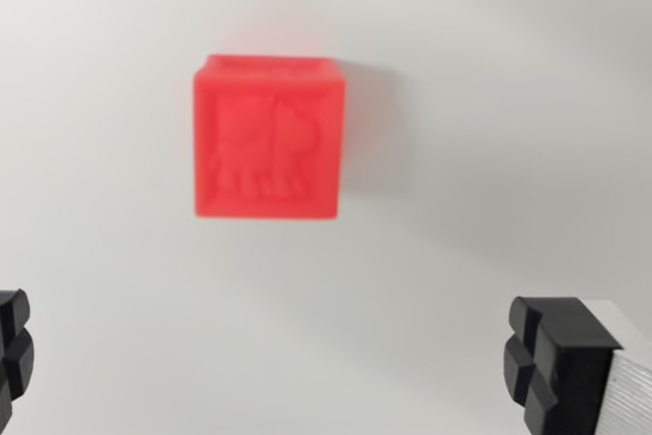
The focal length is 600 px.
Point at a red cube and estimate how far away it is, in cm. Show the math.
Pixel: (267, 112)
Opposite edges: (195, 135), (340, 138)
Apparent span = √((340 - 195)² + (138 - 135)²) = 145 px
Physical span ≈ 5.2 cm
Depth = focal length · physical span / apparent span = 600 · 5.2 / 145 = 21.5 cm
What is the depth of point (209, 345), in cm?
29.6
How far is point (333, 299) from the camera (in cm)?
28.9
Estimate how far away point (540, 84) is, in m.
0.261
